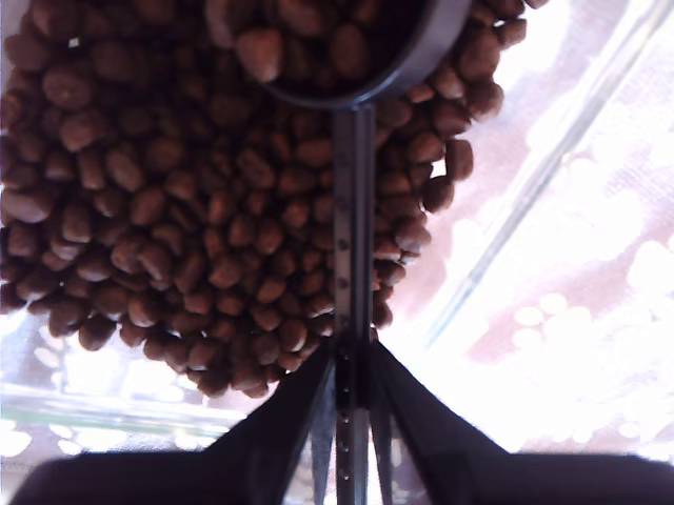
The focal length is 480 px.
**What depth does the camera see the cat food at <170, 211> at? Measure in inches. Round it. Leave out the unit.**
4

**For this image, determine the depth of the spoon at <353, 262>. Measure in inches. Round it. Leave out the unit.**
4

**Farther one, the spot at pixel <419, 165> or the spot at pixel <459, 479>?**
spot at pixel <419, 165>

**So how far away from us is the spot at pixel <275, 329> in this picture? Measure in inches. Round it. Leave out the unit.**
5

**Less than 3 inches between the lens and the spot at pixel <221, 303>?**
no

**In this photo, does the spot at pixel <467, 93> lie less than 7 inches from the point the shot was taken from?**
yes

